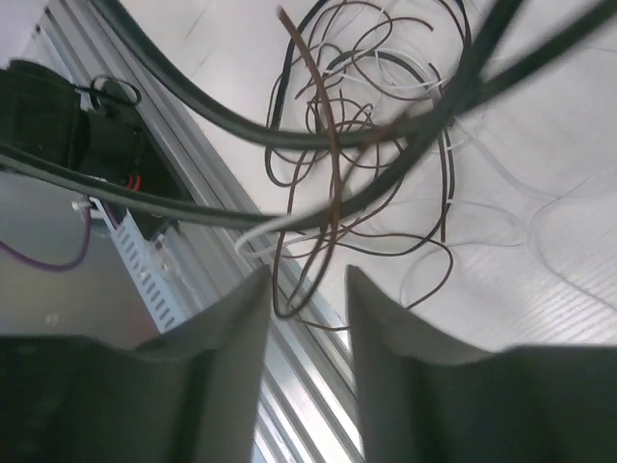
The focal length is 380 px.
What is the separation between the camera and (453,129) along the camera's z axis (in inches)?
10.18

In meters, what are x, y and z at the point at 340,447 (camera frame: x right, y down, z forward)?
(0.023, 0.162, 0.279)

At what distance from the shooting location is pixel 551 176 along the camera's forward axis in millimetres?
229

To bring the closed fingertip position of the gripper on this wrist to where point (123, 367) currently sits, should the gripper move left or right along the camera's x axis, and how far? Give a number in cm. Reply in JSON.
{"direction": "left", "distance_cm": 1.9}

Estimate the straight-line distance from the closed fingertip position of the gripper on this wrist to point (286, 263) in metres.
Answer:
0.165

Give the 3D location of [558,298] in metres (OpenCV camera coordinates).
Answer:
(0.149, 0.041, 0.223)

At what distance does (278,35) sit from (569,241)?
0.278 meters

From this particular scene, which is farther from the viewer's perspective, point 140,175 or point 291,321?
point 140,175

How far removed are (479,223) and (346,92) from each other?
0.468ft

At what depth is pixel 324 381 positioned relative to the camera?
289mm

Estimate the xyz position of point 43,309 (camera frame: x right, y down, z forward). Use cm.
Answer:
(-34.0, 10.0, 47.0)

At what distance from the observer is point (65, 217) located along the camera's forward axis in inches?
18.11

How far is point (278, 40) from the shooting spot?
33.0 cm

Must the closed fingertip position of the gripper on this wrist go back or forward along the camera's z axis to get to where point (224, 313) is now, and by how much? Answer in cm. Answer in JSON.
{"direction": "back", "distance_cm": 5.2}

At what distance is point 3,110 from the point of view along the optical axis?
0.269m

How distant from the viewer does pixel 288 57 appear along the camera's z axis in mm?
321

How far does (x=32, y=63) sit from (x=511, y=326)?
0.399 m

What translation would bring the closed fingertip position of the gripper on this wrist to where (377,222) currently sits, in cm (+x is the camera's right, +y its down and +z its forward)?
(5.1, -2.4, 13.0)

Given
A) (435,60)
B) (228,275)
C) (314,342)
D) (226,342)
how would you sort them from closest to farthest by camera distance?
(226,342) → (435,60) → (314,342) → (228,275)

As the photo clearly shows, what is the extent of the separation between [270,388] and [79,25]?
1.623 feet

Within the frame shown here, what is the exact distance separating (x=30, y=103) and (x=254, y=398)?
294 millimetres

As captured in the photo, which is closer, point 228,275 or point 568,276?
point 568,276

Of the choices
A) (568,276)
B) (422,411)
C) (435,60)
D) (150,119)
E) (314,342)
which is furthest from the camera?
(150,119)

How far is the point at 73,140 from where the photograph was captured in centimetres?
30.6

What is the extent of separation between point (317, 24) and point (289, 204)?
0.495 feet

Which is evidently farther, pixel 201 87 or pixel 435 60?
pixel 201 87

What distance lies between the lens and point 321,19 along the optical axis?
1.021 ft
